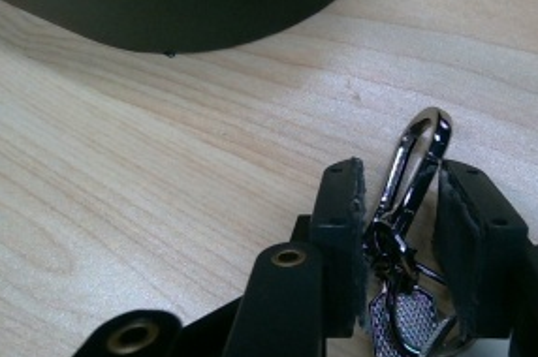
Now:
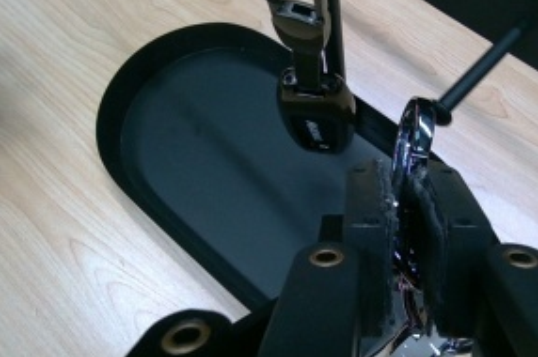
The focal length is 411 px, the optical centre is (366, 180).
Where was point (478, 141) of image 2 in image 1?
out of view
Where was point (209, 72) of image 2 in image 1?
out of view
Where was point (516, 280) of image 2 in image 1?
on the gripper
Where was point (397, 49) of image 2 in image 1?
out of view
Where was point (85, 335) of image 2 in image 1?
out of view
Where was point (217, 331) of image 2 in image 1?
on the gripper
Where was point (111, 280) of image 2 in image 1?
out of view
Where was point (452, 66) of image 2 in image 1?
out of view
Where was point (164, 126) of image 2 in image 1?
out of view
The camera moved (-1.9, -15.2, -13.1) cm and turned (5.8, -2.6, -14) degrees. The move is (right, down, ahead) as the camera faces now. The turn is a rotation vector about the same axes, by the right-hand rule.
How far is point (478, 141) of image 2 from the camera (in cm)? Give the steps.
Same point in image 1: out of view, so can't triangulate
Depth by eye ≈ 31.5 cm
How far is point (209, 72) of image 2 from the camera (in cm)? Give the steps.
Same point in image 1: out of view, so can't triangulate
Depth by eye ≈ 33.2 cm
